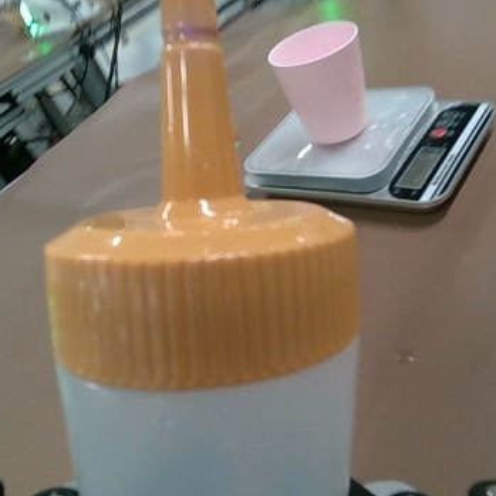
**in the image, relative to the sauce bottle, is the pink cup left or right?**
right

**Is the pink cup too wide to be grasped by fingers that can open only to 0.14 metres? Yes or no?**
no

**Does sliding the pink cup across to the sauce bottle bring it closer to the camera or take it farther from the camera?**
closer

**Ignoring left and right, is the pink cup up or down from the sauce bottle in the picture?**
up

